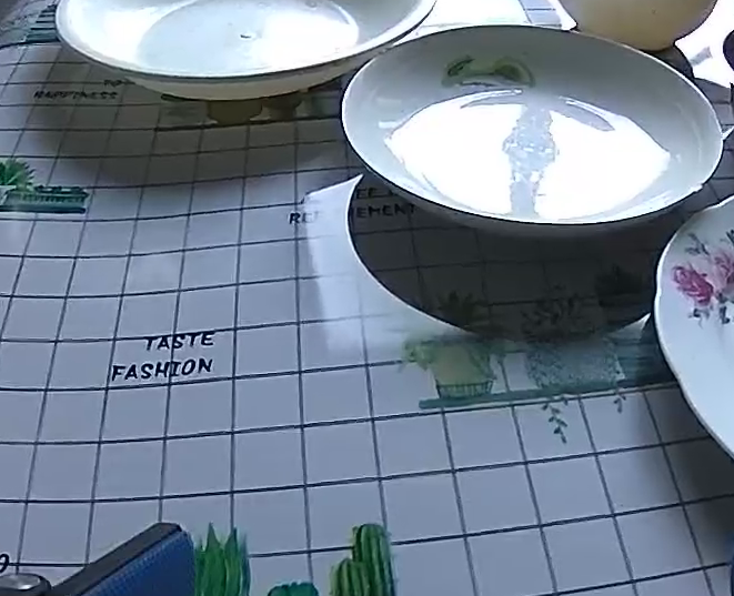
distance camera to point (361, 229): 13.9 inches
farthest of point (360, 476) and point (319, 72): point (319, 72)
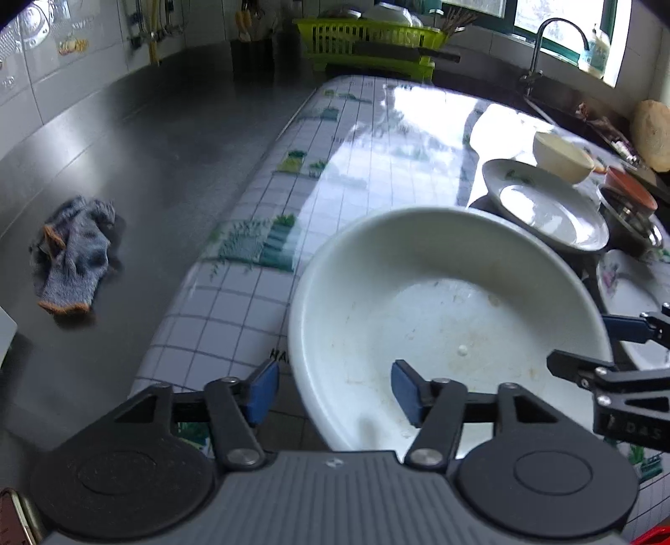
distance camera to point (508, 339): 7.6 inches
farthest of point (545, 149) and point (152, 72): point (152, 72)
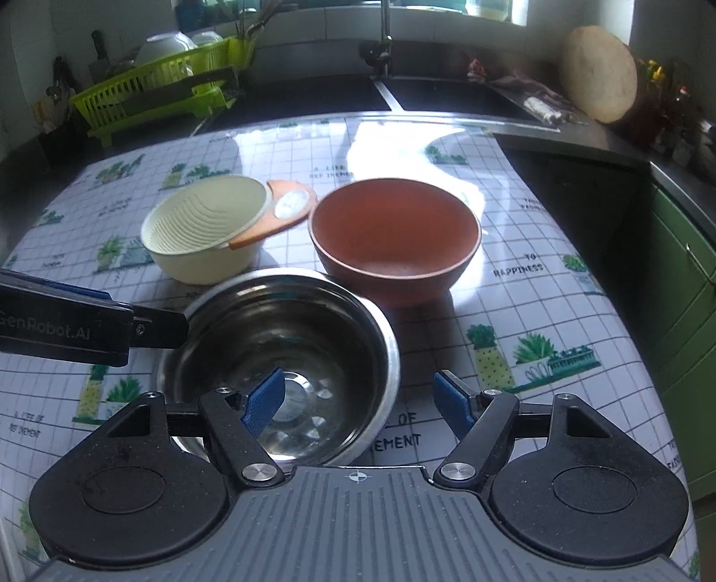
distance camera to point (499, 174): 14.9 inches
farthest of point (289, 77) and point (288, 362): point (289, 77)
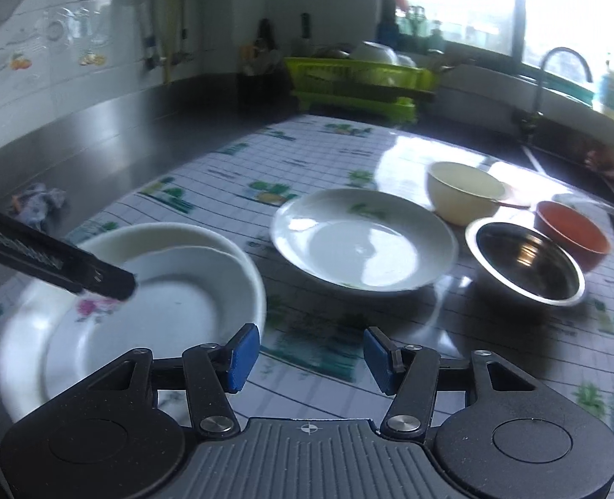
distance camera to point (333, 249): 12.3 inches
